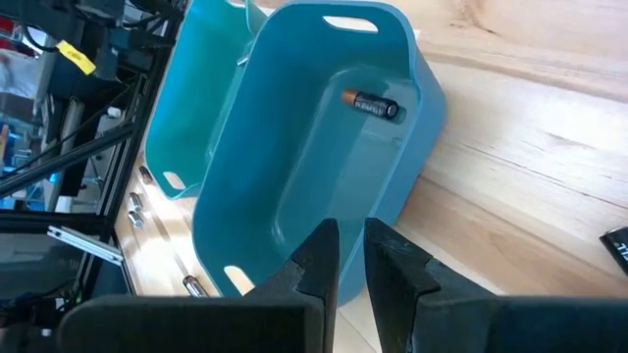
Prompt: In which direction and by how much should the end effector translate sideways to align with the dark battery located at (383, 107)?
Response: 36 mm to the right.

Prompt: On the wrist camera, does the arm need to shift up or down to be pointed dead at the dark battery located at (383, 107)?
Response: Up.

Prompt: would 60 mm of forward travel leave the gripper short of the dark battery located at (383, 107)
Response: Yes.

